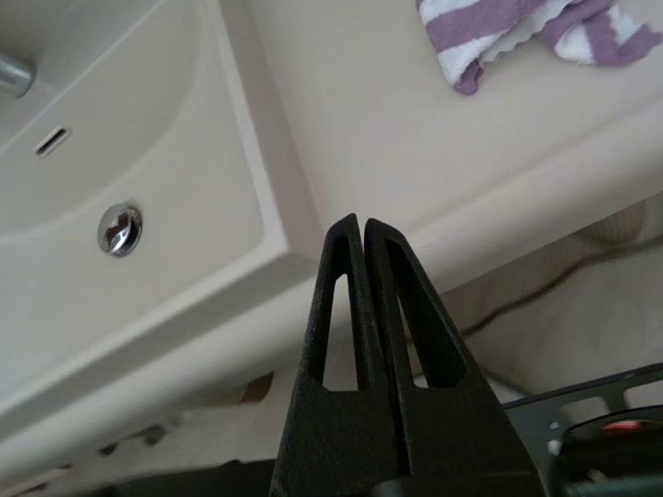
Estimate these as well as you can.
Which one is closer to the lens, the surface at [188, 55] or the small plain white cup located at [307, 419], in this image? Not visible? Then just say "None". None
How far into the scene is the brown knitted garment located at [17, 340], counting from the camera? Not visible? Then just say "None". None
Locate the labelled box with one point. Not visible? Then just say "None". None
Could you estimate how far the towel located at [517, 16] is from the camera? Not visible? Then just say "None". 32.9 cm or so.
